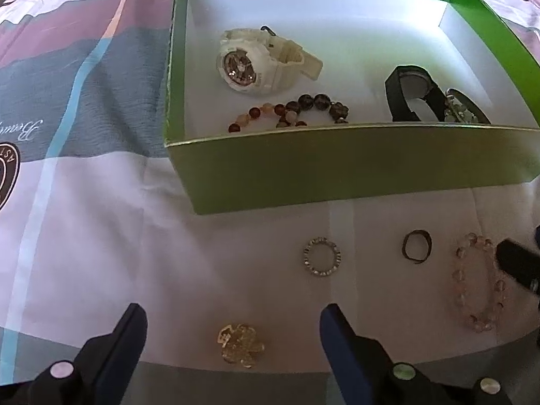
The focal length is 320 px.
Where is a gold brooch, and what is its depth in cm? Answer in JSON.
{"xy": [239, 345], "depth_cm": 16.0}
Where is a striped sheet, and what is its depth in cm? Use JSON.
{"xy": [76, 218], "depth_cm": 19.6}
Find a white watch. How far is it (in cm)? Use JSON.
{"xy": [258, 60], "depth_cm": 18.8}
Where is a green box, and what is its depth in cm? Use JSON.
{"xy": [361, 167], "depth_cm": 15.1}
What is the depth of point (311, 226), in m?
0.18
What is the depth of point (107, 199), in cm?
19.9
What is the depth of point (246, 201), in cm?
17.8
